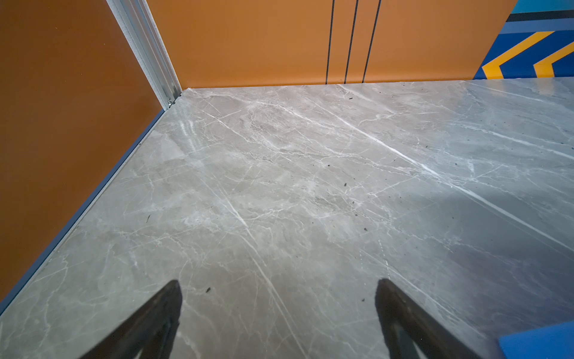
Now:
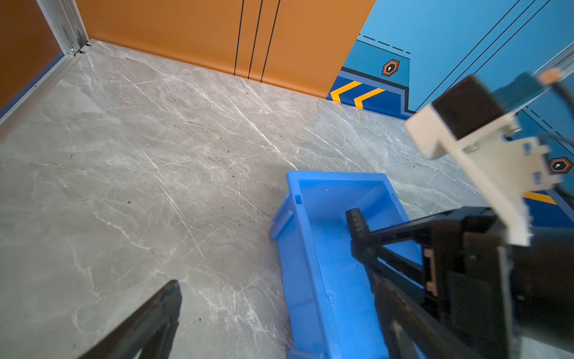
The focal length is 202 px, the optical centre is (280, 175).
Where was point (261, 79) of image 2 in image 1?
[363, 80]
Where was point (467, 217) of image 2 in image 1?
moved
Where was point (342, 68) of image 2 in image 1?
[508, 19]
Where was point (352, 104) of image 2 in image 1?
[530, 75]
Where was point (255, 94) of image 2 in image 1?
[362, 97]
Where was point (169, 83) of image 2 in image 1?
[254, 110]
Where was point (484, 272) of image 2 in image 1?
moved
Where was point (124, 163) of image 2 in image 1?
[205, 221]
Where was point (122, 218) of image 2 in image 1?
[198, 324]
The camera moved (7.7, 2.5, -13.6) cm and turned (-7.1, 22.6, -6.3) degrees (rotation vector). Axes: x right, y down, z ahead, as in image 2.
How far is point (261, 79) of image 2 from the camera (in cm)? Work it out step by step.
In image 1: (363, 80)
Lens distortion: small, but non-square pixels can throw off triangulation
Estimated depth ≈ 55.7 cm
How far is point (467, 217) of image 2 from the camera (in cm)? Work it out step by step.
In image 1: it moved, so can't triangulate
Estimated depth ≈ 13.1 cm
